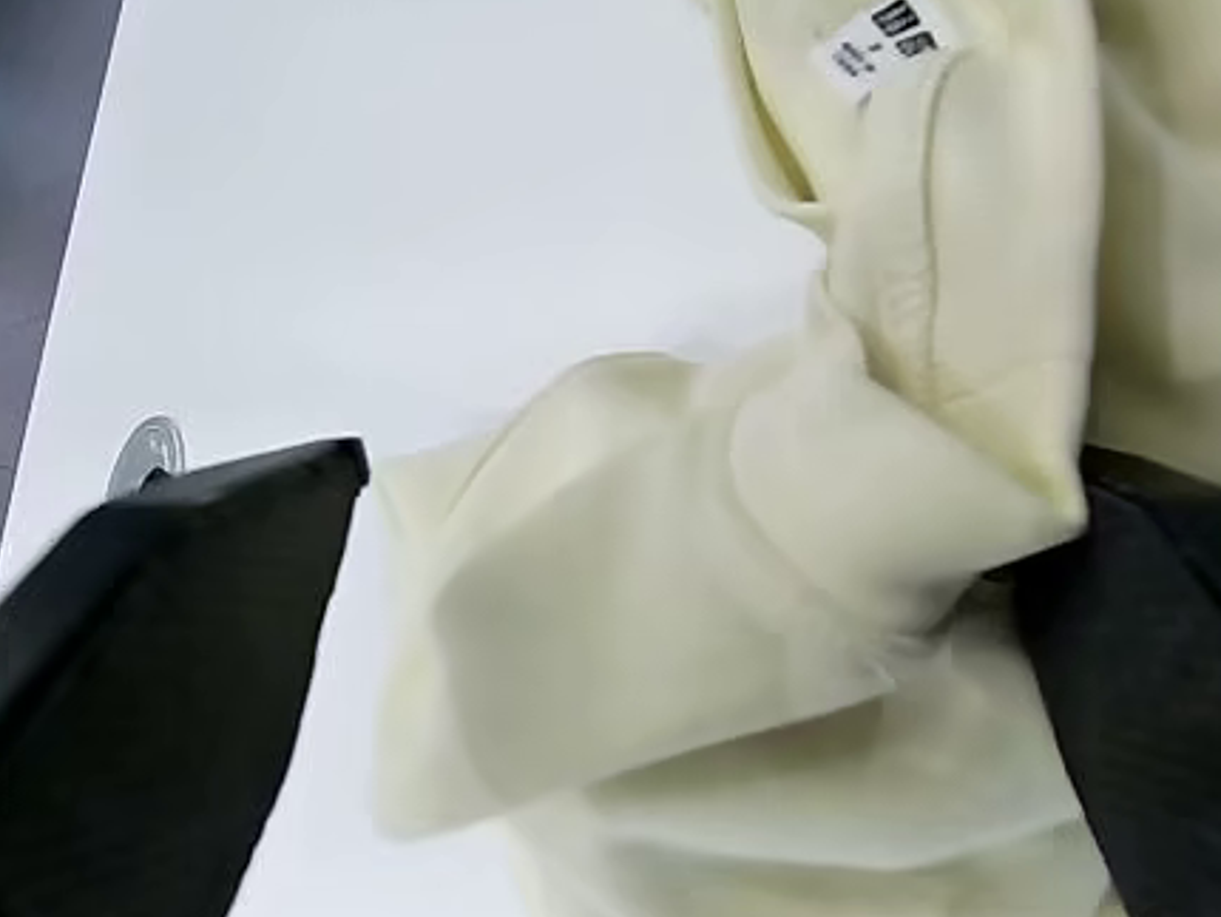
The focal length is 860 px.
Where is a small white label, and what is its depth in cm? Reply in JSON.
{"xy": [895, 29], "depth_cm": 10.3}
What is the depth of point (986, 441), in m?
0.08
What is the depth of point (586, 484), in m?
0.09
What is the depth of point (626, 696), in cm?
8.6
